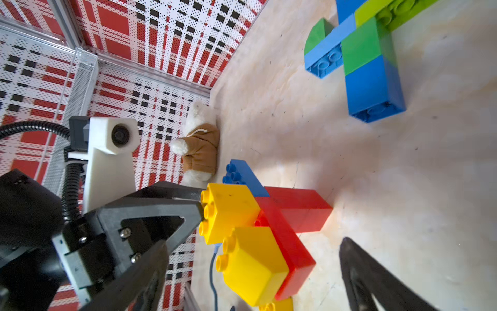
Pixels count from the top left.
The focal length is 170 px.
Suppose the image were accidentally flipped top-to-bottom. On which side of centre would the blue brick @ (375, 97) then be, left or right?
right

In a horizontally flipped copy of this photo, is the yellow square brick @ (232, 209) to the left or right of the blue brick @ (375, 97)?
right

